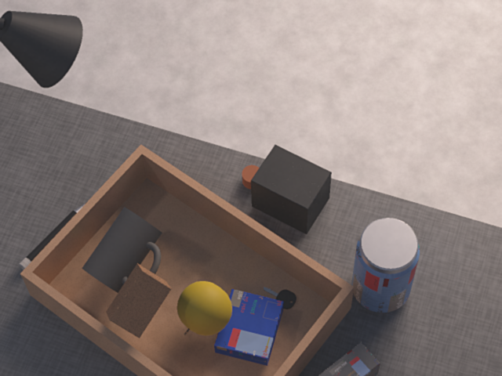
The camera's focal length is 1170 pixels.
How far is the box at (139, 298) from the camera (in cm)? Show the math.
Real size ≈ 8.2 cm
Edge pixels: (121, 326), (155, 275)
Apparent size = √((155 - 121)² + (326 - 275)²) = 61 px
Depth = focal length · real size / apparent size = 1170 · 8.2 / 61 = 157.3 cm
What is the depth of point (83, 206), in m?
1.666
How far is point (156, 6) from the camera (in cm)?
278.1
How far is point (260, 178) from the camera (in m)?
1.675
